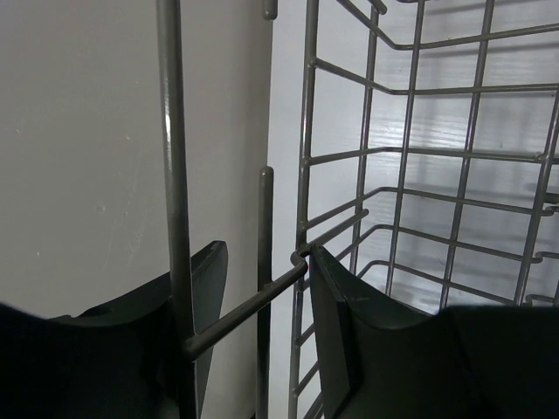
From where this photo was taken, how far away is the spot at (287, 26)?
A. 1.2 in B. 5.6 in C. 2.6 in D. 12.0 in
D
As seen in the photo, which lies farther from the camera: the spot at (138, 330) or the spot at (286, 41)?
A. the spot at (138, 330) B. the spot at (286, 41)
B
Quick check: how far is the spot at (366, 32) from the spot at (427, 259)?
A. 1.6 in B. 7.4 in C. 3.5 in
B
